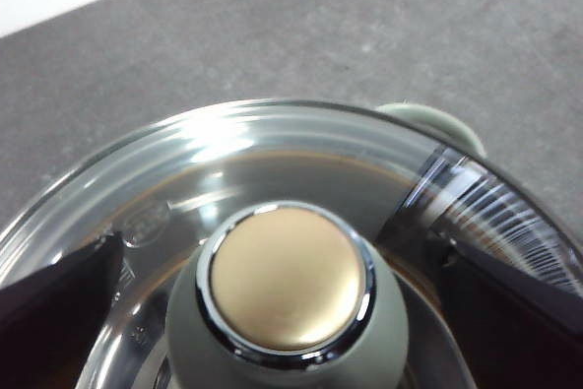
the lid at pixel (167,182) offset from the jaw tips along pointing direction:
7.6 cm
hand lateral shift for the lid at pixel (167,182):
5.0 cm left
